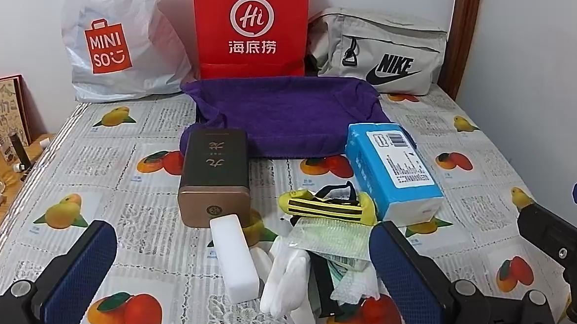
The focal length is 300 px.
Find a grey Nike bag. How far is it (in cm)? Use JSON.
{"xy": [392, 51], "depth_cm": 58.9}
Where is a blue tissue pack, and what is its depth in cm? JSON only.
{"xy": [389, 169], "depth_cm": 35.3}
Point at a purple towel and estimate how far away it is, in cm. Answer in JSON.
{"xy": [288, 116], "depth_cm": 55.1}
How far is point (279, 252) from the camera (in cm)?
28.4
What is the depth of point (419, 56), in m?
0.60
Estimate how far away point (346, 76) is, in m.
0.62
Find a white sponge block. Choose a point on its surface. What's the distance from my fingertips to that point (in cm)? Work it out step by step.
Where the fingertips would meet: at (243, 215), depth ≈ 13.1 cm
White sponge block: at (239, 273), depth ≈ 25.3 cm
Forward = object depth − fingertip depth = 25.3 − 13.1 = 12.2 cm
Right of the fingertips ≈ -0.4 cm
Down from the fingertips ≈ 8.8 cm
Total distance = √(forward² + right² + down²) = √(12.2² + (-0.4)² + 8.8²) = 15.0 cm
